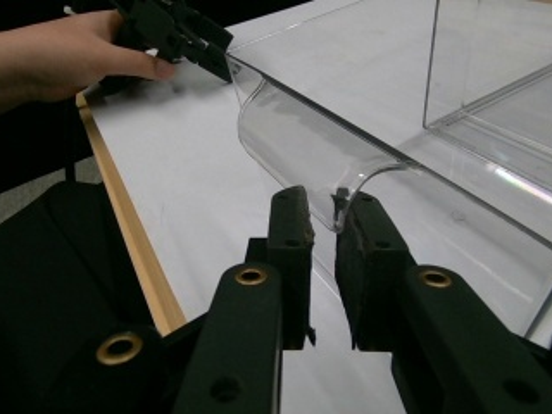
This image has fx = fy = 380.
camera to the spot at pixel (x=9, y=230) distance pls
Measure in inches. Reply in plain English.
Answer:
Roughly 13.0 in.
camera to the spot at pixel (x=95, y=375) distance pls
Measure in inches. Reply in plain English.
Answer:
Roughly 2.2 in.
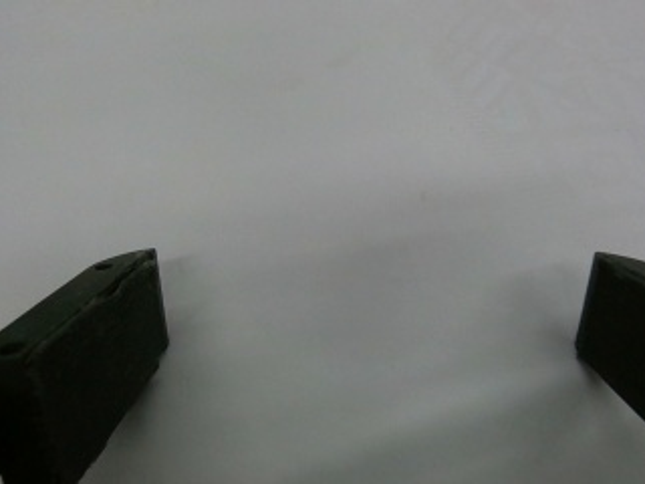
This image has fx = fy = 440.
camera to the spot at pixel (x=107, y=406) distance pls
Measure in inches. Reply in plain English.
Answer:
Roughly 2.8 in.
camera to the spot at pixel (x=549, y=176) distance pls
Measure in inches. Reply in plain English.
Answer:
Roughly 4.8 in.
